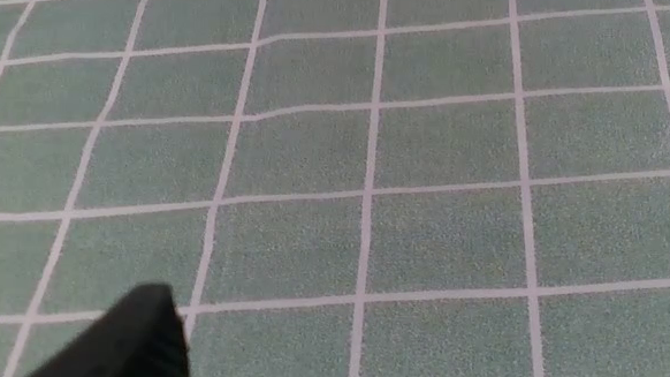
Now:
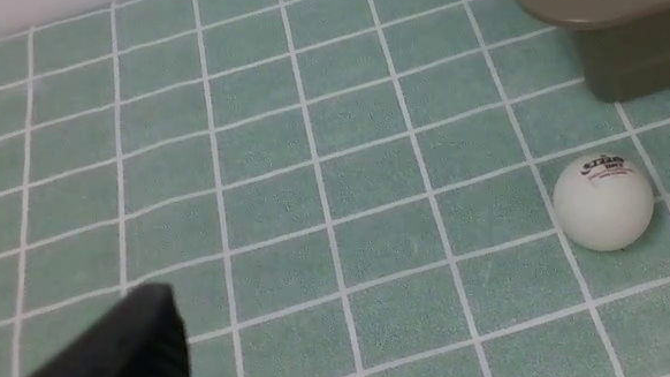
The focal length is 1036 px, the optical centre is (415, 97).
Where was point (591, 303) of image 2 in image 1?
out of view
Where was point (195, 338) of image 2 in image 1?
[334, 34]
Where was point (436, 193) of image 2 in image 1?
out of view
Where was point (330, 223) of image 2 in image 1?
out of view
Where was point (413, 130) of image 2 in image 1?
out of view
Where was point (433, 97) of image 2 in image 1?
out of view
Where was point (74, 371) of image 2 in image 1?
on the gripper
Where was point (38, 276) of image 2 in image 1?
out of view
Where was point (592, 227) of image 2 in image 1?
out of view
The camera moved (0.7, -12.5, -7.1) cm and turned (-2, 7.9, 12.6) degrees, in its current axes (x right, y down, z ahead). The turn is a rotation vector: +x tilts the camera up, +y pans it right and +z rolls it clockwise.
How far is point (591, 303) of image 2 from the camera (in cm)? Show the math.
Same point in image 1: out of view, so can't triangulate
Depth ≈ 41.7 cm
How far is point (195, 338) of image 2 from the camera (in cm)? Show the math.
Same point in image 1: (334, 34)
Lens distortion: small
Without the rotation = (334, 34) rotated by (2, -7.9, -12.6) degrees = (172, 32)
Disparity in y = 32 - 338 = -306 px
Pixels from centre = 32 - 97 = -65 px
Depth = (focal length * move down - pixels from centre * move ahead) / disparity = (1036 * (-12.5) - (-65) * (-7.1)) / (-306) = (-12950 - 461.5) / (-306) = -13411.5 / (-306) = 43.8 cm
